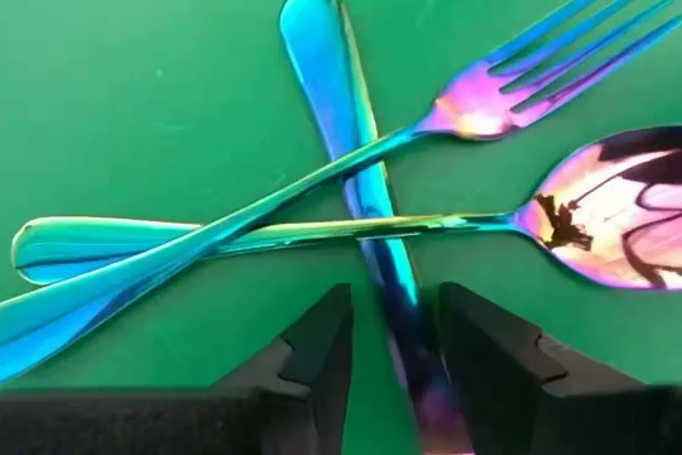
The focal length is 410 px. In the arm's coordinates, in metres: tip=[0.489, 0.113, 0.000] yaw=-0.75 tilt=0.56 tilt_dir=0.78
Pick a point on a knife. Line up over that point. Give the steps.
Knife: pixel (358, 190)
Where the gripper would land: (393, 298)
Error right in the image ≈ -0.010 m
Error up in the image ≈ 0.028 m
Image right, in the arm's axes = (cos(yaw), sin(yaw)) = (cos(-0.75), sin(-0.75)) = (0.732, -0.682)
Image up, in the arm's axes = (-sin(yaw), cos(yaw)) = (0.682, 0.732)
Move = error right × image right + error up × image up = -0.010 × (0.732, -0.682) + 0.028 × (0.682, 0.732) = (0.012, 0.027) m
Target = tip + move = (0.489, 0.113) + (0.012, 0.027) = (0.501, 0.140) m
Distance to move = √(0.012² + 0.027²) = 0.030 m
Lined up before the move (within 0.02 m)? 0.030 ≥ 0.02, so no
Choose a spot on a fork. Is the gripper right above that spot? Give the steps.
Fork: pixel (327, 171)
Where the gripper would land: (393, 298)
Error right in the image ≈ -0.017 m
Error up in the image ≈ 0.032 m
Image right, in the arm's axes = (cos(yaw), sin(yaw)) = (cos(-0.75), sin(-0.75)) = (0.732, -0.682)
Image up, in the arm's axes = (-sin(yaw), cos(yaw)) = (0.682, 0.732)
Move = error right × image right + error up × image up = -0.017 × (0.732, -0.682) + 0.032 × (0.682, 0.732) = (0.009, 0.035) m
Target = tip + move = (0.489, 0.113) + (0.009, 0.035) = (0.498, 0.148) m
Distance to move = √(0.009² + 0.035²) = 0.036 m
Lined up (within 0.02 m)? 0.036 ≥ 0.02, so no
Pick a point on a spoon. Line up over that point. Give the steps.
Spoon: pixel (654, 204)
Where the gripper would land: (393, 298)
Error right in the image ≈ 0.065 m
Error up in the image ≈ 0.023 m
Image right, in the arm's axes = (cos(yaw), sin(yaw)) = (cos(-0.75), sin(-0.75)) = (0.732, -0.682)
Image up, in the arm's axes = (-sin(yaw), cos(yaw)) = (0.682, 0.732)
Move = error right × image right + error up × image up = 0.065 × (0.732, -0.682) + 0.023 × (0.682, 0.732) = (0.063, -0.027) m
Target = tip + move = (0.489, 0.113) + (0.063, -0.027) = (0.552, 0.086) m
Distance to move = √(0.063² + (-0.027)²) = 0.069 m
Lined up before the move (within 0.02 m)? 0.069 ≥ 0.02, so no
